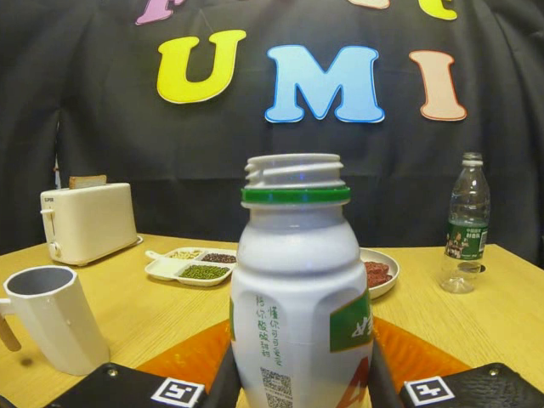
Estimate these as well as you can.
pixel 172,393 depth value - 6.4 cm
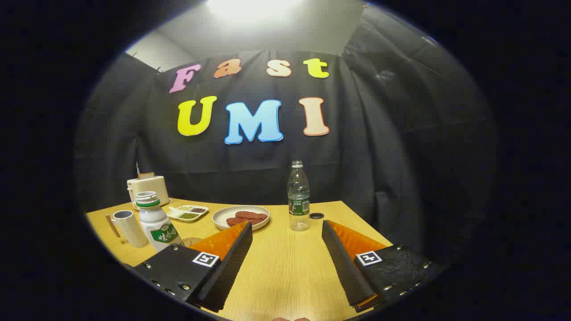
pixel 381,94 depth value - 70.1 cm
